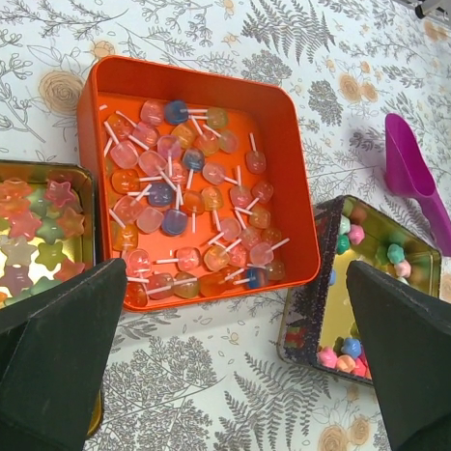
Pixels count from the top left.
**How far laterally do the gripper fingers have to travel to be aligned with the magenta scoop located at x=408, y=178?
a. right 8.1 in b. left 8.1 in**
a.

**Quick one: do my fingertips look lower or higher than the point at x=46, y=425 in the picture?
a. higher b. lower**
a.

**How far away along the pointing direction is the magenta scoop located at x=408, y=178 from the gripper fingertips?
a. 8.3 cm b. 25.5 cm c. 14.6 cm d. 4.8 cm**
b.

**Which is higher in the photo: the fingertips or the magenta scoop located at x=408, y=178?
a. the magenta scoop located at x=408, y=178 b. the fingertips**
a.

